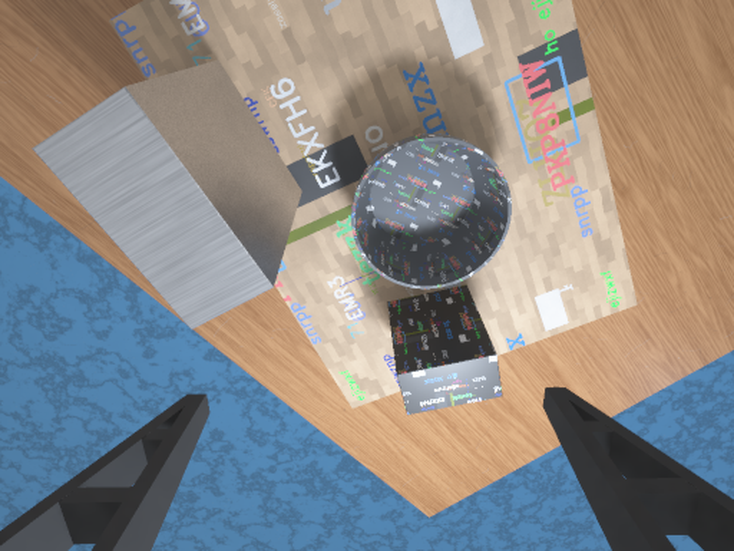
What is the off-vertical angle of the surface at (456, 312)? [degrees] 0 deg
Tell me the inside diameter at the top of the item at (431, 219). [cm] 15.1 cm
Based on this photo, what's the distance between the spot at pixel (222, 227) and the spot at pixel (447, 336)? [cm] 28.2 cm
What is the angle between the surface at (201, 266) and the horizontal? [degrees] 0 deg
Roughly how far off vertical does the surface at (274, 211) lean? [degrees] 0 deg
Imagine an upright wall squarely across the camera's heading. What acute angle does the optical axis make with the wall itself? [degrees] 28 deg
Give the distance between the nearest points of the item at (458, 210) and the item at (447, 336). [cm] 4.7 cm
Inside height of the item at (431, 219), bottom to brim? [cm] 7.1 cm
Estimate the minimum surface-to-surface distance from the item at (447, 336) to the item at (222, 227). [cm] 17.3 cm
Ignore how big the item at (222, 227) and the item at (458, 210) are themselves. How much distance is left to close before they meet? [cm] 5.4 cm
